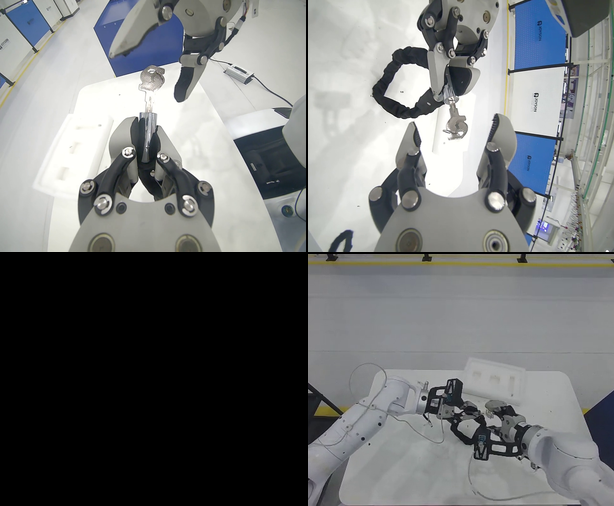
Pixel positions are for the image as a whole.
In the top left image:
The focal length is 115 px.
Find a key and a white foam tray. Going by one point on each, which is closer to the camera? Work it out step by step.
Key: at (151, 81), depth ≈ 11.6 cm
White foam tray: at (47, 167), depth ≈ 37.6 cm
Compare the depths: 11.6 < 37.6
Answer: key
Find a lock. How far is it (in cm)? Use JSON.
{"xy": [149, 119], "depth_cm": 11.1}
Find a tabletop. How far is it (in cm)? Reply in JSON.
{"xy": [203, 142], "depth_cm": 35.9}
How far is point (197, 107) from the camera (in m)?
0.429
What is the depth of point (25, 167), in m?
1.170
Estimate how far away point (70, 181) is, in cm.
34.0
